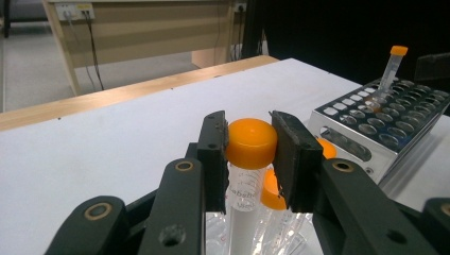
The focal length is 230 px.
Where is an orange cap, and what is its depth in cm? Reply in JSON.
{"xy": [252, 146], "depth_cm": 8.2}
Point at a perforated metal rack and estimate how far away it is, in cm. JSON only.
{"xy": [374, 123], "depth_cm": 27.4}
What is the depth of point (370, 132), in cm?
25.9
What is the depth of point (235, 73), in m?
0.56
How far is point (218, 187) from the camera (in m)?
0.07
